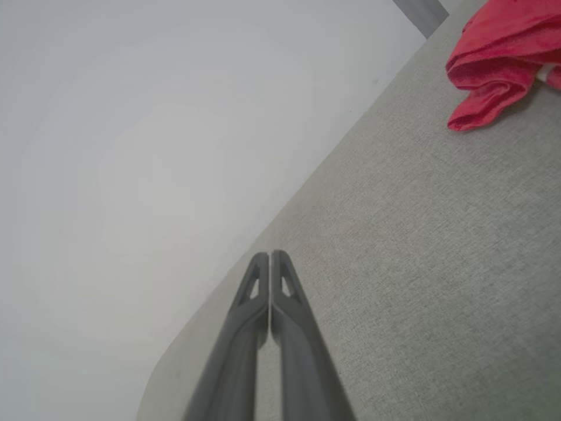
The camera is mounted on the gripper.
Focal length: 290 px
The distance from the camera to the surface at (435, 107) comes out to 27.7 centimeters.
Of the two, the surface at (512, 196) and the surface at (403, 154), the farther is the surface at (403, 154).
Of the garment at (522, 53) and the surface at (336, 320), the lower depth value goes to the garment at (522, 53).
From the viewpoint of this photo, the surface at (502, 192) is 18.1 centimeters away.
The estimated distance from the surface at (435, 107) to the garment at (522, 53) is 11.1 centimeters.
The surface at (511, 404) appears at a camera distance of 13.5 centimeters.
